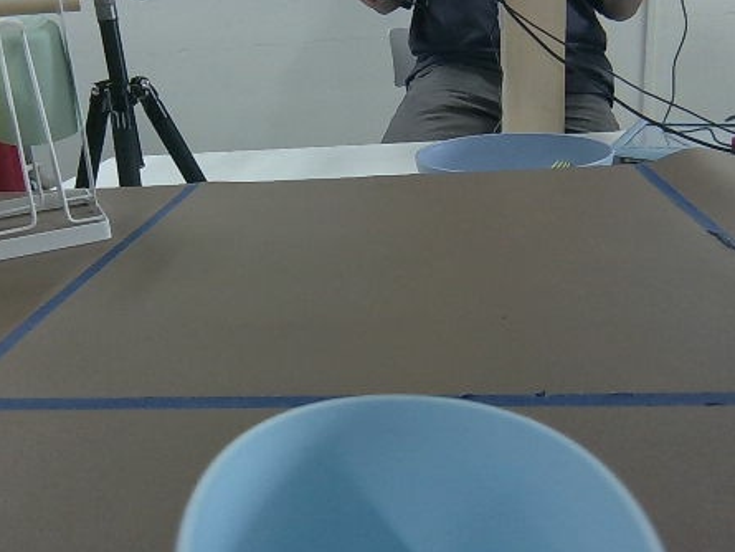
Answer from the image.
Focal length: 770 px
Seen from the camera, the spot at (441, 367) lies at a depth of 35 centimeters.
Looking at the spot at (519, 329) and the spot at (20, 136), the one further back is the spot at (20, 136).
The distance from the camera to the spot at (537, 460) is 18 centimeters.
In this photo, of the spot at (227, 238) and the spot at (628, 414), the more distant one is the spot at (227, 238).
